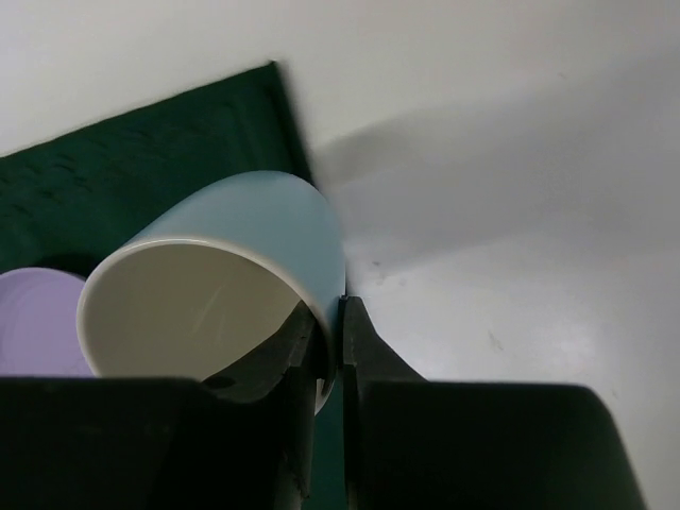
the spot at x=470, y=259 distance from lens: 26.9 cm
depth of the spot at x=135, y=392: 3.4 cm
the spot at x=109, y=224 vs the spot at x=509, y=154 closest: The spot at x=509, y=154
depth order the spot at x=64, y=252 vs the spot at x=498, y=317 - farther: The spot at x=64, y=252
